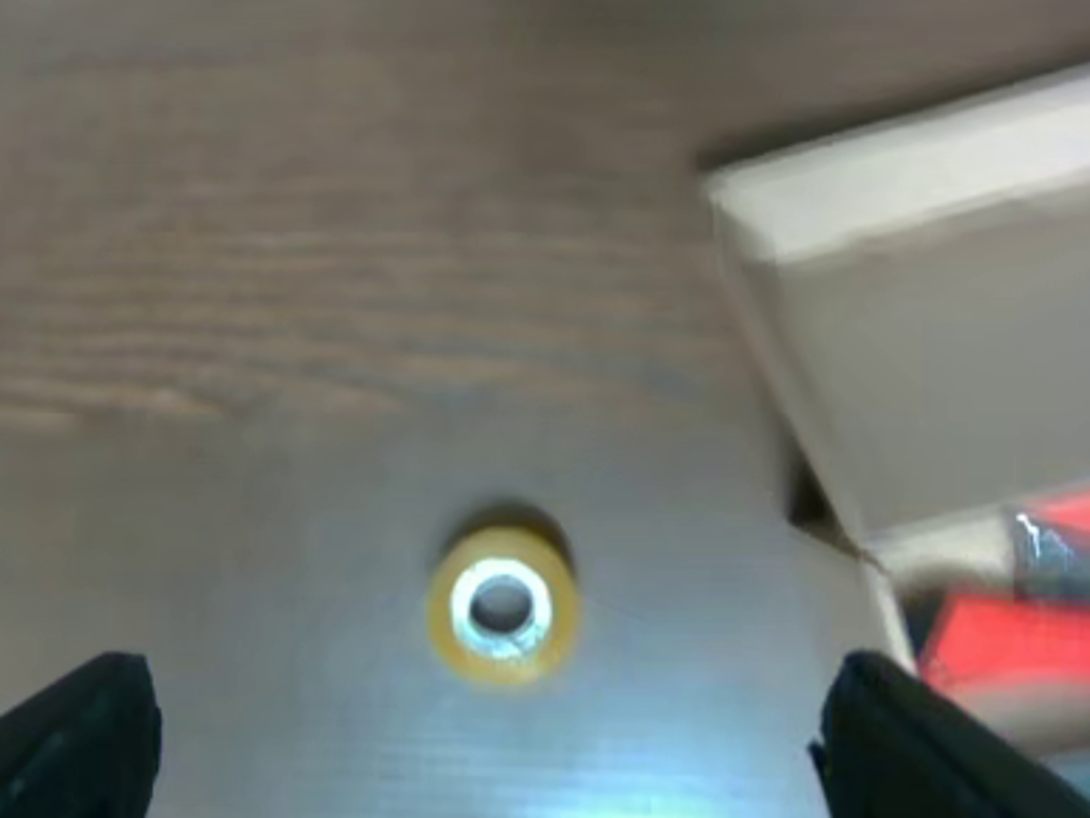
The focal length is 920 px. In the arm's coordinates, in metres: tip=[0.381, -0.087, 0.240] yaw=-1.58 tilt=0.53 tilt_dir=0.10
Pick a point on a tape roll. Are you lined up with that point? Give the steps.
Tape roll: pixel (505, 609)
Going straight down, the gripper lands at: (517, 520)
Offset right in the image: about -0.004 m
Offset up in the image: about -0.032 m
Image right, in the arm's axes = (cos(yaw), sin(yaw)) = (cos(-1.58), sin(-1.58)) = (-0.009, -1.000)
Image up, in the arm's axes = (-sin(yaw), cos(yaw)) = (1.000, -0.009)
Move = offset right * image right + offset up * image up = -0.004 * (-0.009, -1.000) + (-0.032) * (1.000, -0.009) = (-0.032, 0.004) m
Goal = tip + move = (0.381, -0.087) + (-0.032, 0.004) = (0.349, -0.083) m
Distance to move = sqrt((-0.032)^2 + 0.004^2) = 0.032 m
Lined up (within 0.02 m)? 0.032 >= 0.02, so no
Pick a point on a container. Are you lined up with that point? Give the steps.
Container: pixel (1037, 208)
Going straight down, the gripper lands at: (517, 520)
Offset right in the image: about 0.192 m
Offset up in the image: about 0.118 m
Image right, in the arm's axes = (cos(yaw), sin(yaw)) = (cos(-1.58), sin(-1.58)) = (-0.009, -1.000)
Image up, in the arm's axes = (-sin(yaw), cos(yaw)) = (1.000, -0.009)
Move = offset right * image right + offset up * image up = 0.192 * (-0.009, -1.000) + 0.118 * (1.000, -0.009) = (0.116, -0.193) m
Goal = tip + move = (0.381, -0.087) + (0.116, -0.193) = (0.497, -0.280) m
Distance to move = sqrt(0.116^2 + (-0.193)^2) = 0.225 m
Lined up (within 0.02 m)? 0.225 >= 0.02, so no
